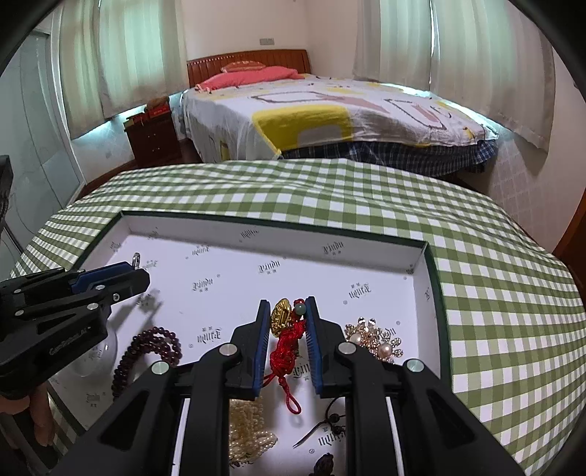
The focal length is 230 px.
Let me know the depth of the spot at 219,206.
It's roughly 255 mm from the lens.
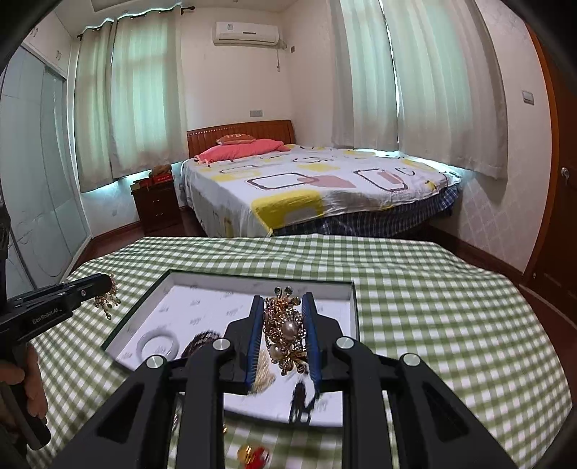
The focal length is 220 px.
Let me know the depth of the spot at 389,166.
It's roughly 1114 mm from the lens.
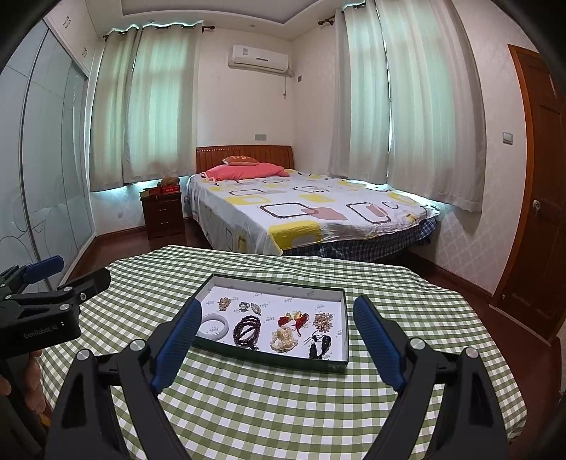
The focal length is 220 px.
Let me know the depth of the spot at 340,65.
It's roughly 1639 mm from the lens.
